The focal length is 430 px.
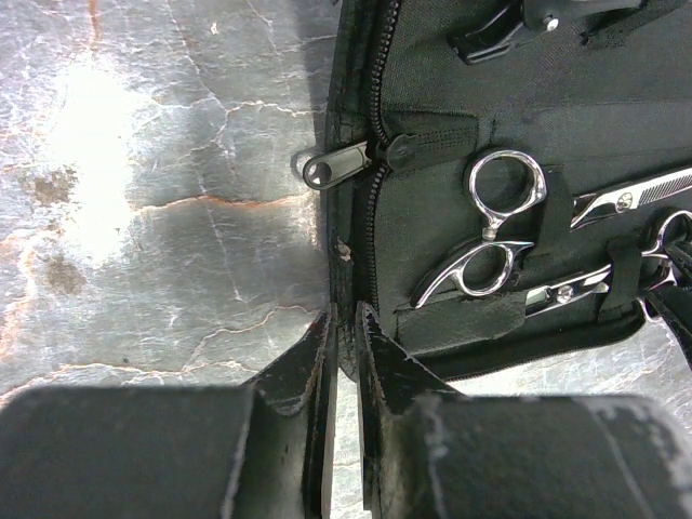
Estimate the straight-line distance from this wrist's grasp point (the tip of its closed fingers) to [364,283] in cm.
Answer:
1.2

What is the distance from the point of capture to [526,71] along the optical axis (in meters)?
0.141

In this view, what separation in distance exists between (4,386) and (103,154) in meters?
0.076

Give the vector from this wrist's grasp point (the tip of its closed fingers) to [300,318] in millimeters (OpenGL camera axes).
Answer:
(-17, -2, -2)

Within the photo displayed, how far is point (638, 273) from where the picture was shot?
0.631ft

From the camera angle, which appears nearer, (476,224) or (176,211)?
(176,211)

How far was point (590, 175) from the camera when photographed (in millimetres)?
169

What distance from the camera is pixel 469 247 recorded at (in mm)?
160

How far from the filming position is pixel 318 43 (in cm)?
12.2

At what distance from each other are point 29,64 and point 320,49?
0.239 feet

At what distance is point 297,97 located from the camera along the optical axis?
125 mm

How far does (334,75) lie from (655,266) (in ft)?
0.587

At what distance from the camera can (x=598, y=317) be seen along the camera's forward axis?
20.1 cm

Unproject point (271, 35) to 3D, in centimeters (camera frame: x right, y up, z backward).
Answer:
(-2.2, 6.3, -11.7)

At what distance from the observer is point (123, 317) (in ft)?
0.423

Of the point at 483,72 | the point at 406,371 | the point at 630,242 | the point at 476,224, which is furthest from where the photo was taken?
the point at 630,242

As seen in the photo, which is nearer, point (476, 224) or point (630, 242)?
point (476, 224)

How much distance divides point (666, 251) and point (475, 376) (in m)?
0.107

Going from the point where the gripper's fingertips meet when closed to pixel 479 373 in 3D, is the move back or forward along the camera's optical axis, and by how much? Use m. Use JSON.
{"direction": "forward", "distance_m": 0.031}

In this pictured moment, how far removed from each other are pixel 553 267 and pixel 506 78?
0.082 m

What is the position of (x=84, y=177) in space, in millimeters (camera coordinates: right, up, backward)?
(-72, 22, -113)

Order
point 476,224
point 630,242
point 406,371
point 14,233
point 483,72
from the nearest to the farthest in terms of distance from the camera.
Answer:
1. point 406,371
2. point 14,233
3. point 483,72
4. point 476,224
5. point 630,242

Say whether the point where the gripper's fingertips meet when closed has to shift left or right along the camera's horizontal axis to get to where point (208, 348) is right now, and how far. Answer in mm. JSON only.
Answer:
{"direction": "left", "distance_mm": 47}

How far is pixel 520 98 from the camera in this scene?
0.145 meters

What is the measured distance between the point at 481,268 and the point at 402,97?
7.4 cm

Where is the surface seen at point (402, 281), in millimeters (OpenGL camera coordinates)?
(19, -8, -158)
